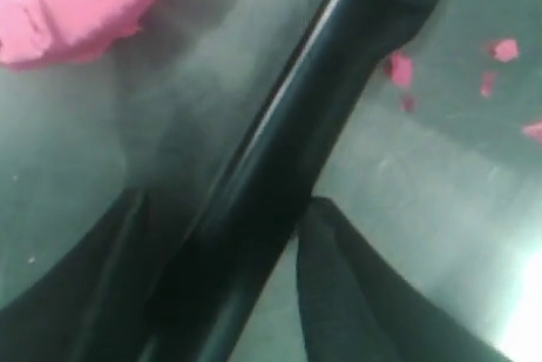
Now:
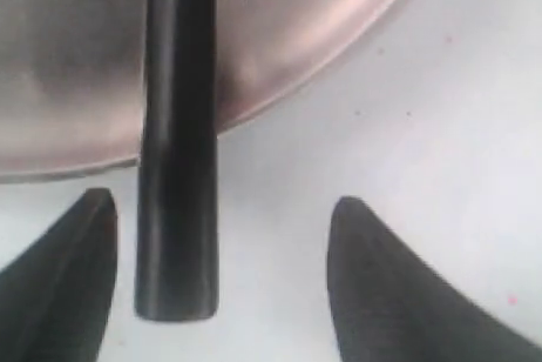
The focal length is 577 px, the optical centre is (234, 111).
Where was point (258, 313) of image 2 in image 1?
out of view
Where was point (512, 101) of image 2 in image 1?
out of view
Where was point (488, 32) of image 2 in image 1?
out of view
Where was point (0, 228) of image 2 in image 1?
out of view
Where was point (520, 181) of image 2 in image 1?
out of view
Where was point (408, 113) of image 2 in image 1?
out of view
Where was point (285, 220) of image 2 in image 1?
out of view
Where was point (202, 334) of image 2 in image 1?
out of view
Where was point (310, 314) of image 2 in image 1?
out of view
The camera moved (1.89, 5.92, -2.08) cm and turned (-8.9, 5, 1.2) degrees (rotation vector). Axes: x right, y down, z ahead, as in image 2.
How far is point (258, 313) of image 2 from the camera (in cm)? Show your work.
In image 1: out of view, so can't triangulate
Depth ≈ 19.9 cm
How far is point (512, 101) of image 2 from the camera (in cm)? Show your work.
In image 1: out of view, so can't triangulate
Depth ≈ 19.6 cm
